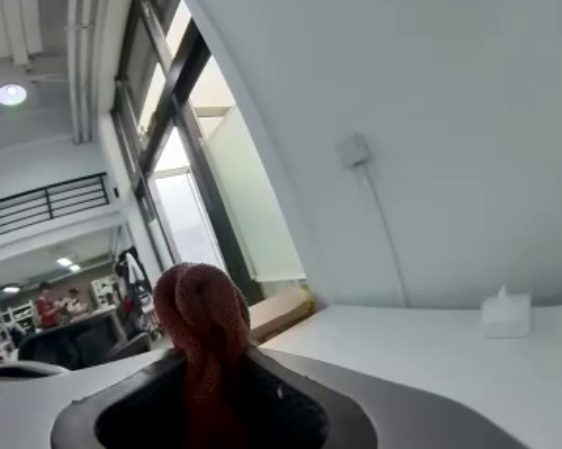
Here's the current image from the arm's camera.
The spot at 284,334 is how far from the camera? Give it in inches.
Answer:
about 30.9 inches
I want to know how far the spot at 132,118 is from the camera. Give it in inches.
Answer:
about 114.6 inches
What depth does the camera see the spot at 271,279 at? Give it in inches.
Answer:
about 67.8 inches
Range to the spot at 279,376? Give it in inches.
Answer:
about 3.1 inches
